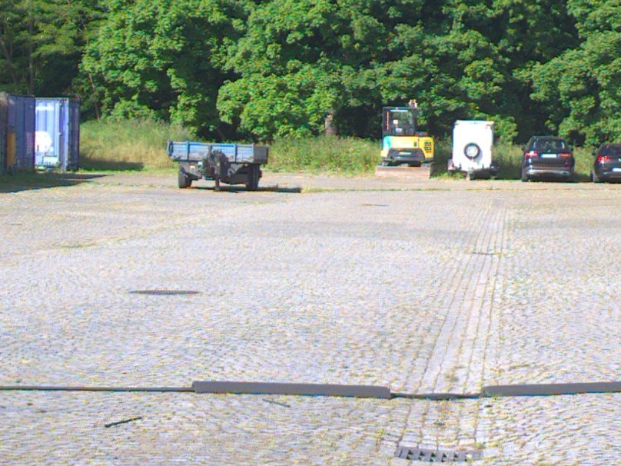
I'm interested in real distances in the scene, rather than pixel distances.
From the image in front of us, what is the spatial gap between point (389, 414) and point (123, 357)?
10.9ft

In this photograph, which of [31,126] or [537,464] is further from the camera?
[31,126]

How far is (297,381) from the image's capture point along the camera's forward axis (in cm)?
1685

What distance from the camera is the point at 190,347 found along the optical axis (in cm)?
1901

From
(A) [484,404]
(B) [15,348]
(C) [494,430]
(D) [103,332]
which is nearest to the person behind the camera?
(C) [494,430]

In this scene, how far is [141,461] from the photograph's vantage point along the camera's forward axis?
12.8 m

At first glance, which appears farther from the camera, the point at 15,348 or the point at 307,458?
the point at 15,348

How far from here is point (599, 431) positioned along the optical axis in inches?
571

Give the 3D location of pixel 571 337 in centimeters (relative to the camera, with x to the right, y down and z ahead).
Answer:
(208, 83, 2096)

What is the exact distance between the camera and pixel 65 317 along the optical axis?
22.0 metres

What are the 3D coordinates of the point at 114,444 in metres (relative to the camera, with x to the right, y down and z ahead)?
(-0.99, 1.06, 13.35)

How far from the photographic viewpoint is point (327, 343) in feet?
65.4

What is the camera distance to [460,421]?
605 inches

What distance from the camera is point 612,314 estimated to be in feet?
77.7

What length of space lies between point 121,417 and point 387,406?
1.89 m

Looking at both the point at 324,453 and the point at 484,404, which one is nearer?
the point at 324,453

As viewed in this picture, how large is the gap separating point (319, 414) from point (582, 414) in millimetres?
1532

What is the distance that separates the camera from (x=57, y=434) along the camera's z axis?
13.7m

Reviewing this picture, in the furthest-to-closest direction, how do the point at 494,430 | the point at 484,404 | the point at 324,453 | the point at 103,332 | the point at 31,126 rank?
the point at 31,126 > the point at 103,332 > the point at 484,404 > the point at 494,430 > the point at 324,453

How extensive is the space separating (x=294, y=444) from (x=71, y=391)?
2.43 metres

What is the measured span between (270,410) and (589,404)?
201 cm

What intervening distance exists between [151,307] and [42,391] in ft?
25.3

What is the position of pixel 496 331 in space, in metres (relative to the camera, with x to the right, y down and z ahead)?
(1.55, 0.81, 21.88)
